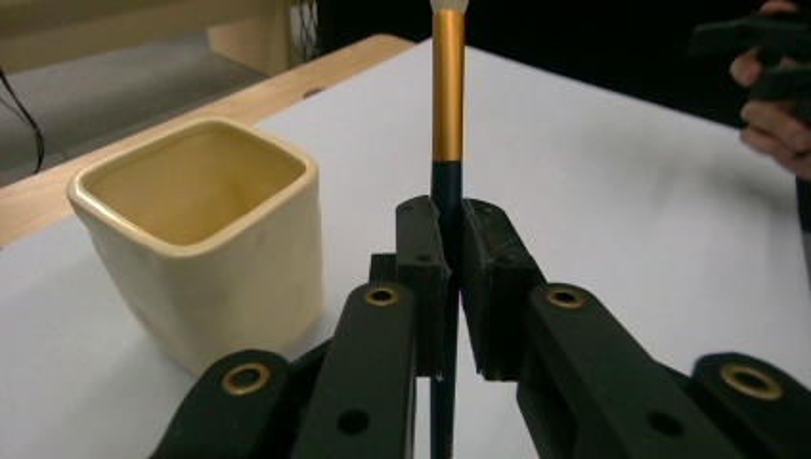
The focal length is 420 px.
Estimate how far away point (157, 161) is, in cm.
20.3
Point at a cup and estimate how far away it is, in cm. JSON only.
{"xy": [196, 205], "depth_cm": 23.1}
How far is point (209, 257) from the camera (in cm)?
15.4
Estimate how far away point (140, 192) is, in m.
0.20
